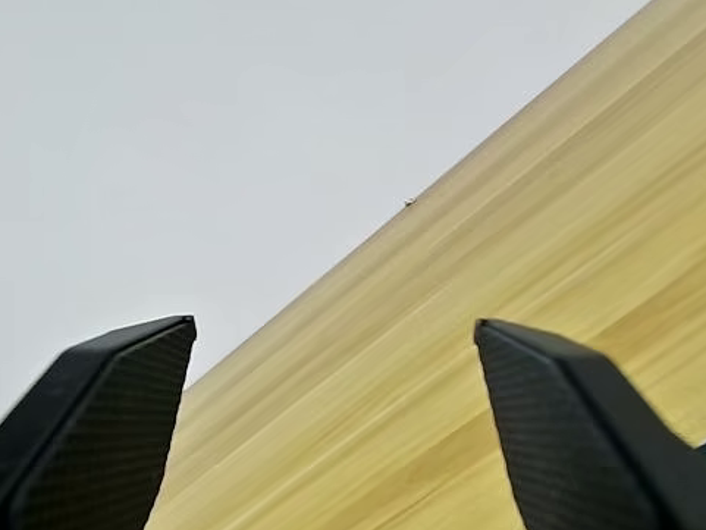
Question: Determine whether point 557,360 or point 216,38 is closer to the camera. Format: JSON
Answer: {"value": "point 557,360"}

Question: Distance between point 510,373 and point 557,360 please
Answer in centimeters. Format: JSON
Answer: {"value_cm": 1.5}

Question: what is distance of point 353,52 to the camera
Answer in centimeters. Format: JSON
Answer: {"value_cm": 70.2}

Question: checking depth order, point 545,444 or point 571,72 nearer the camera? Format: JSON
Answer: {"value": "point 545,444"}

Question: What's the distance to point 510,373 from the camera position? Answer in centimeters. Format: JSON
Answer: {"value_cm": 8.4}

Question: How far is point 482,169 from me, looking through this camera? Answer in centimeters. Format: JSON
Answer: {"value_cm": 68.2}

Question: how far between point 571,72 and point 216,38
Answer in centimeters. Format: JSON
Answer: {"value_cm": 56.4}

